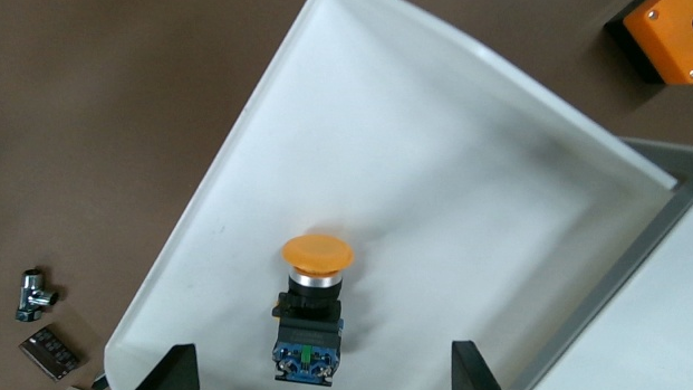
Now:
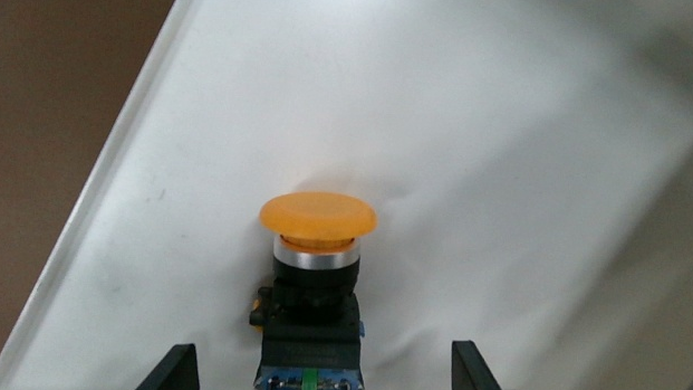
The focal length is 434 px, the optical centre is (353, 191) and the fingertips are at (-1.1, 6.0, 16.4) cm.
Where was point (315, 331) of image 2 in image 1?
[311, 323]
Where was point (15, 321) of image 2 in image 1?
[130, 301]
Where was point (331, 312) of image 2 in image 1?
[322, 312]
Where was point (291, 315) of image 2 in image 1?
[297, 312]
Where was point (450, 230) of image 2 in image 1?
[406, 262]
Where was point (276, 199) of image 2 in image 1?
[292, 240]
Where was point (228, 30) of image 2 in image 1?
[270, 132]
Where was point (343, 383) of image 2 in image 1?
[326, 356]
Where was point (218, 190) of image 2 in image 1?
[257, 229]
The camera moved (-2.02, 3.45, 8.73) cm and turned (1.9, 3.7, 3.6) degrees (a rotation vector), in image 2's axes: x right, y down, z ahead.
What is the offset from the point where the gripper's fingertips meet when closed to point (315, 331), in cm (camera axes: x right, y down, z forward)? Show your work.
Same point in image 1: (311, 323)
Lens distortion: small
With the camera's turn undone = (311, 323) rotated by (-1.9, -3.7, -3.6) degrees = (291, 343)
Parallax in x = 291 - 315 = -24 px
Pixels from centre = 291 - 353 = -62 px
Depth = (focal length × move right - pixels from centre × move ahead) / parallax = (434 × (-2.02) - (-62) × 8.73) / (-24) = (-876.68 - (-541.26)) / (-24) = -335.42 / (-24) = 14.0 cm
Right of the camera = (x - centre x) × depth / focal length = (315 - 353) × 14.0 / 434 = -1.2 cm
Down from the camera = (y - centre y) × depth / focal length = (331 - 191) × 14.0 / 434 = 4.5 cm
Offset = (right, down, depth) - fingertips = (-1.2, 4.5, 14.0) - (-1.1, 6.0, 16.4) = (-0.1, -1.5, -2.4) cm
Is that point where the fingertips would close? maybe
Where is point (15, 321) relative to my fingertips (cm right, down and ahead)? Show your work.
Same point in image 1: (130, 301)
Lens distortion: small
With the camera's turn undone = (130, 301) rotated by (-1.9, -3.7, -3.6) degrees = (99, 336)
Parallax in x = 99 - 15 = 84 px
Pixels from centre = 99 - 353 = -254 px
Depth = (focal length × move right - pixels from centre × move ahead) / parallax = (434 × (-2.02) - (-254) × 8.73) / 84 = (-876.68 - (-2217.42)) / 84 = 1340.74 / 84 = 16.0 cm
Right of the camera = (x - centre x) × depth / focal length = (15 - 353) × 16.0 / 434 = -12.5 cm
Down from the camera = (y - centre y) × depth / focal length = (321 - 191) × 16.0 / 434 = 4.8 cm
Offset = (right, down, depth) - fingertips = (-12.5, 4.8, 16.0) - (-1.1, 6.0, 16.4) = (-11.4, -1.2, -0.4) cm
Is that point where the fingertips would close? no
